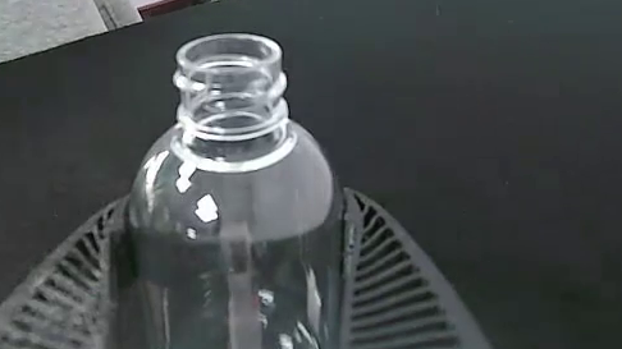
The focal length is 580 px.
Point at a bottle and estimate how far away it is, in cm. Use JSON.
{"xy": [236, 225], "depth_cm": 10.7}
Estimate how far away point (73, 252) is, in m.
0.112
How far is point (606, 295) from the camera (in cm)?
23.9
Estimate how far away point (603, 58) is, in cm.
34.5
